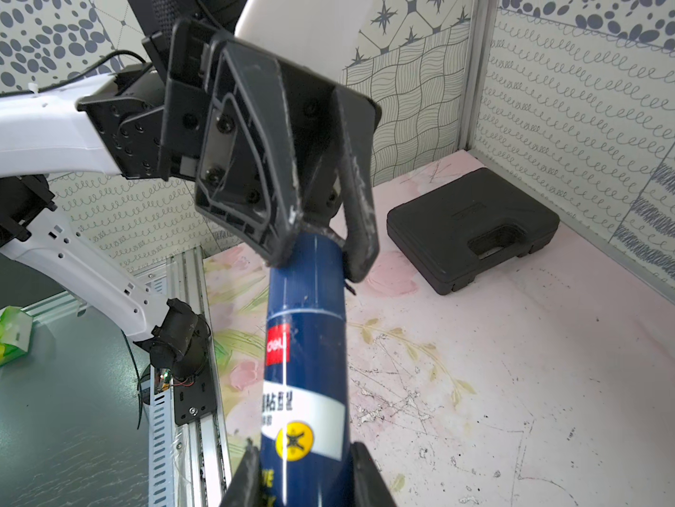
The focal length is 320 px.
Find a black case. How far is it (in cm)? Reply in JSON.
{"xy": [477, 223], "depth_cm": 56.8}
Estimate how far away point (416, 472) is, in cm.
42.5
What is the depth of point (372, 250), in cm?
10.0
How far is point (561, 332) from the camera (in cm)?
49.0
